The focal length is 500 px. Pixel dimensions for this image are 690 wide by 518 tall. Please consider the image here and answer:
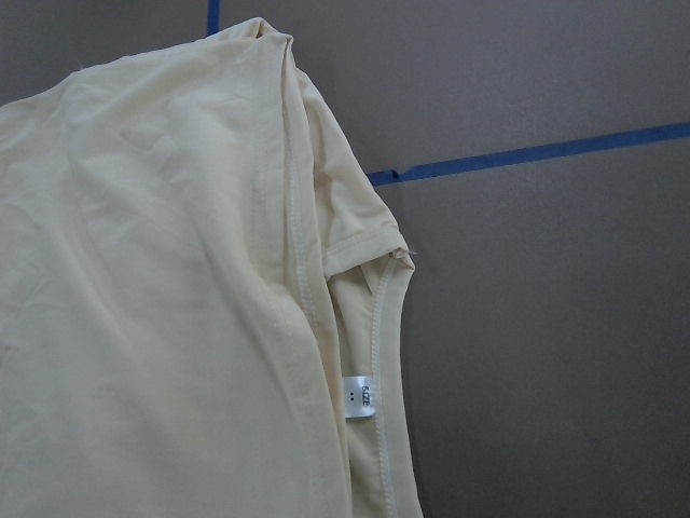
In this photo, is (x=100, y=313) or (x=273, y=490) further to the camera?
(x=100, y=313)

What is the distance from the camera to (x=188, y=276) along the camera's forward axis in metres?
0.312

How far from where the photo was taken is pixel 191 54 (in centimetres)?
36.7

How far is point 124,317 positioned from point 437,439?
0.198 metres

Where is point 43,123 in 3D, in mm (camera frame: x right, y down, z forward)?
(-235, -104, 386)

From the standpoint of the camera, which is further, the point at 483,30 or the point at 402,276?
the point at 483,30

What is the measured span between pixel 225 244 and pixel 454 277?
0.454 feet

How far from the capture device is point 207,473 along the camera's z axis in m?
0.258

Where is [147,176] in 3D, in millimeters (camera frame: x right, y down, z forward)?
(-134, -54, 335)

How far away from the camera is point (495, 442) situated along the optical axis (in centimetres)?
24.6

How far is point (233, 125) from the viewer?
1.115 ft

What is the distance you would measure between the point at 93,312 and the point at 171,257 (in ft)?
0.190

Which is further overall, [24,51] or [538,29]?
[24,51]

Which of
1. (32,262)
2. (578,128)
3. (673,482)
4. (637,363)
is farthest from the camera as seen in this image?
(32,262)

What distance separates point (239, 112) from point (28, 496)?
0.854ft

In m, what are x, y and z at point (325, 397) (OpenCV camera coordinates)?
(-0.011, 0.074, 0.262)

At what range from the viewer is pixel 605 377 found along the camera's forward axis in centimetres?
24.9

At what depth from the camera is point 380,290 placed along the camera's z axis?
287 millimetres

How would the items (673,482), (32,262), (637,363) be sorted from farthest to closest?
(32,262), (637,363), (673,482)

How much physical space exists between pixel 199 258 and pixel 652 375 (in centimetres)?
25.9

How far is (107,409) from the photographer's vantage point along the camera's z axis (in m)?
0.282

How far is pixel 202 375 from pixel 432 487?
0.138 meters

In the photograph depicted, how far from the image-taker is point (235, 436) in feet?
0.868
